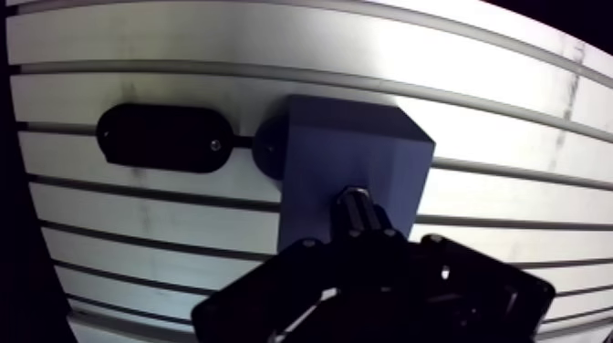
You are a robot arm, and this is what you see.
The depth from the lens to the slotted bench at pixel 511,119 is 23 cm.
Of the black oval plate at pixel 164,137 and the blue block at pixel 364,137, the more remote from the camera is the black oval plate.
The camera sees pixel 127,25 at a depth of 20 cm.
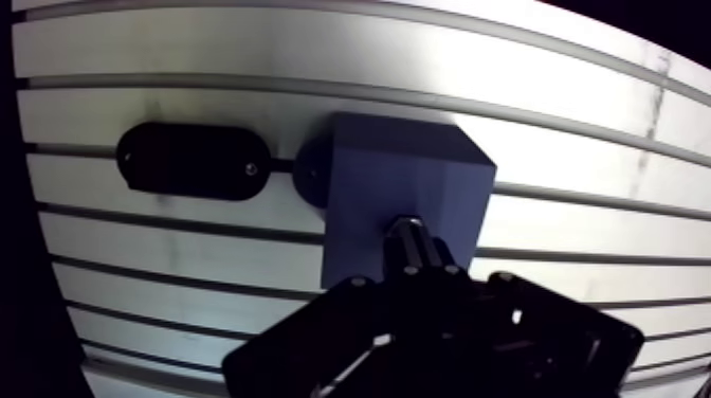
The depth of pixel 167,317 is 31 cm.
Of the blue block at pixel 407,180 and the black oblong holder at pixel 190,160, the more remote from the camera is the black oblong holder.
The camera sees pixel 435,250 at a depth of 15 cm.
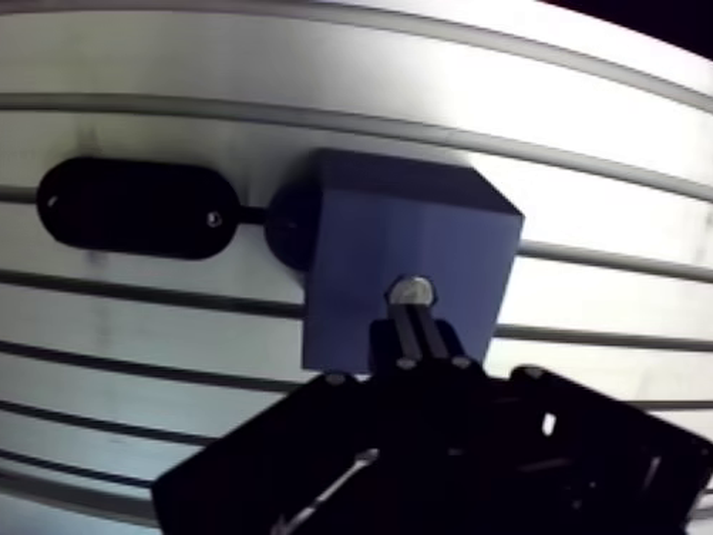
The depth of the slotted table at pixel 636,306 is 30 cm.
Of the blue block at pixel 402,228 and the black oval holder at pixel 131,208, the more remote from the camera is the black oval holder.
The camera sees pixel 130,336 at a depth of 28 cm.
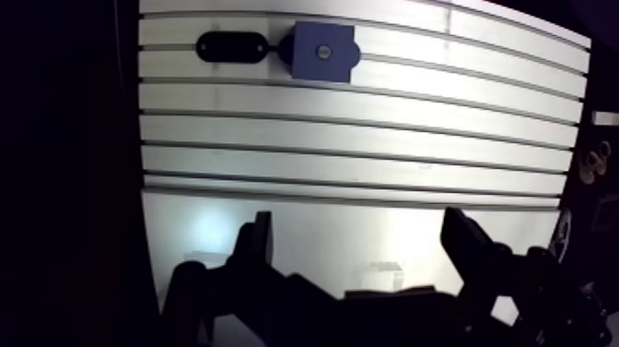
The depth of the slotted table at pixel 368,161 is 54 cm.
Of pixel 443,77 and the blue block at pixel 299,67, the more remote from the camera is pixel 443,77.
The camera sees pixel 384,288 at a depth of 62 cm.
